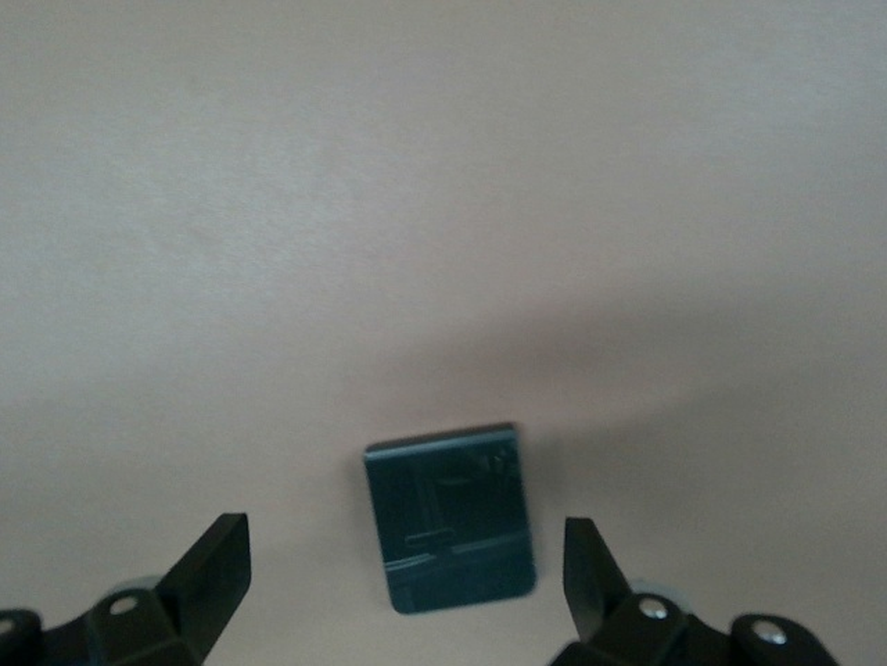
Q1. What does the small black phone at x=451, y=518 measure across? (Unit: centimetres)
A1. 6.9 cm

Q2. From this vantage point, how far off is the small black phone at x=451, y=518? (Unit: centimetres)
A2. 24.9 cm

